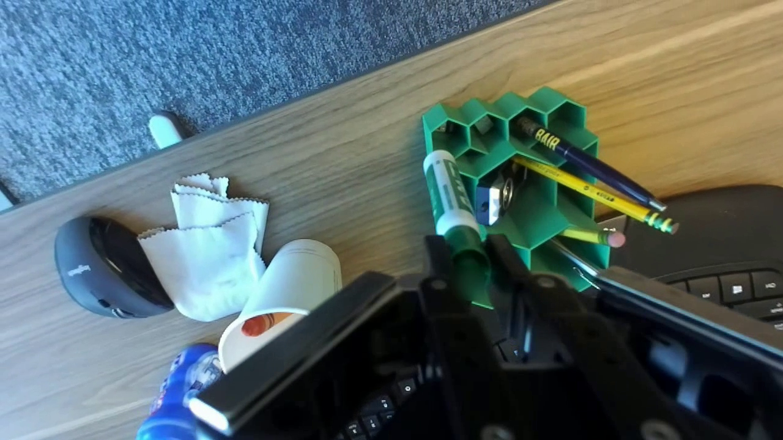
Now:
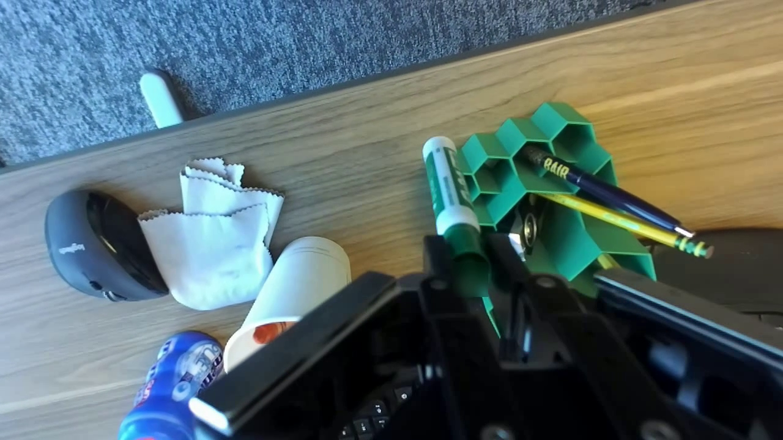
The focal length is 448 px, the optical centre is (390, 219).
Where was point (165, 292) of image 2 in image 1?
[170, 306]
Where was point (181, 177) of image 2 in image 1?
[172, 195]
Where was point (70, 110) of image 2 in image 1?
[87, 159]
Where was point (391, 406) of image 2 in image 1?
[396, 400]
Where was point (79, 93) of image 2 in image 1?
[94, 142]
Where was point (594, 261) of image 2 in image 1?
[566, 231]
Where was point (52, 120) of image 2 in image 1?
[73, 170]
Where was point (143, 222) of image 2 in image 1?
[142, 241]
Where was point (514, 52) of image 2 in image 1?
[463, 43]
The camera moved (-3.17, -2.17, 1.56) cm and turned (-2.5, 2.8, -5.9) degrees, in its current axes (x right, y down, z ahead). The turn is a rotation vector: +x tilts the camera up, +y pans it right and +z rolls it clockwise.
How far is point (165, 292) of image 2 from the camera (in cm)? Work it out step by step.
Same point in image 1: (170, 306)
Lens distortion: small
Without the rotation = (170, 306) rotated by (2.5, -2.8, 5.9) degrees = (137, 263)
Shift in y = 263 - 292 = -29 px
Pixels from centre = 263 - 219 = 44 px
Depth = (focal length · move down - pixels from centre · move ahead) / shift = (448 · (-2.17) - 44 · 1.56) / (-29) = (-972.16 - 68.64) / (-29) = -1040.8 / (-29) = 35.9 cm
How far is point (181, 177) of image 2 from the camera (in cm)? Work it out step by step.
Same point in image 1: (172, 195)
Lens distortion: small
Without the rotation = (172, 195) rotated by (2.5, -2.8, 5.9) degrees = (148, 150)
Shift in x = 148 - 181 = -33 px
Pixels from centre = 148 - 390 = -242 px
Depth = (focal length · move right - pixels from centre · move ahead) / shift = (448 · (-3.17) - (-242) · 1.56) / (-33) = (-1420.16 - (-377.52)) / (-33) = -1042.64 / (-33) = 31.6 cm
